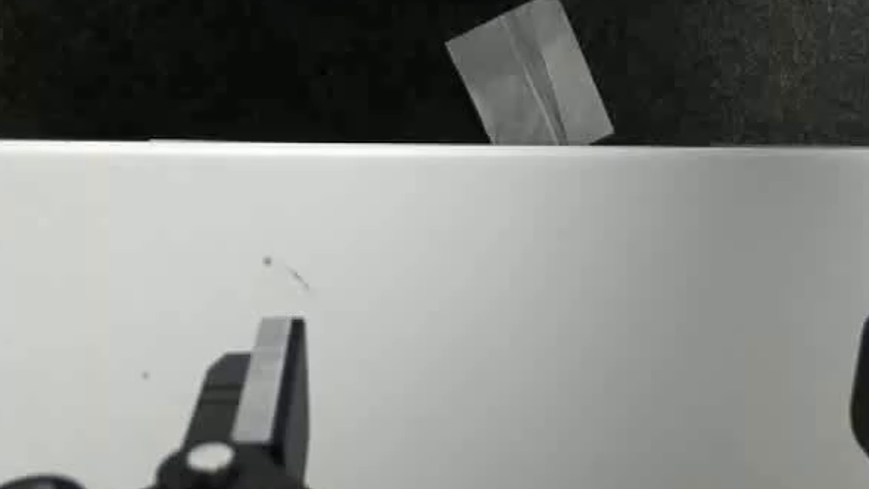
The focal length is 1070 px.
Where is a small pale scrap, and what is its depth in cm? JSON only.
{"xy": [519, 61], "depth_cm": 129.8}
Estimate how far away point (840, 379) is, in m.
0.372
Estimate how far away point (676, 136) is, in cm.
140.7
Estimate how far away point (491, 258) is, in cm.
34.9
